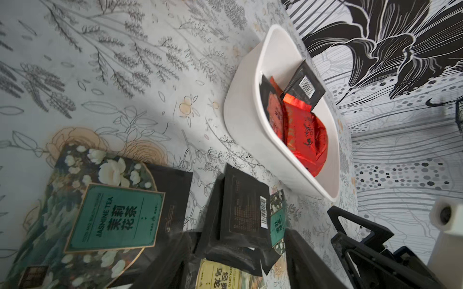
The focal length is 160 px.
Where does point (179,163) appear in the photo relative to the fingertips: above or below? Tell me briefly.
In the photo, point (179,163) is above the fingertips.
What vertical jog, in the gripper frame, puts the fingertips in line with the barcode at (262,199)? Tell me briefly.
The gripper should go 6.9 cm down.
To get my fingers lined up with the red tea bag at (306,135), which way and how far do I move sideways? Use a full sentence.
The arm's lateral step to align the jaws with the red tea bag at (306,135) is 10.3 cm right.
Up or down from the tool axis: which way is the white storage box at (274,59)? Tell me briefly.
Shift up.
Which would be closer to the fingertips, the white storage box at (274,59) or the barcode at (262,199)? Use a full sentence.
If you compare the white storage box at (274,59) and the barcode at (262,199), the one nearest the gripper jaws is the barcode.
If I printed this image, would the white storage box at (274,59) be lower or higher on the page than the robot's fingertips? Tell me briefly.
The white storage box at (274,59) is higher in the image.
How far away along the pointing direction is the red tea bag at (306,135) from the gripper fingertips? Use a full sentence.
In the gripper's forward direction, the gap from the tips to the red tea bag at (306,135) measures 15.1 cm.
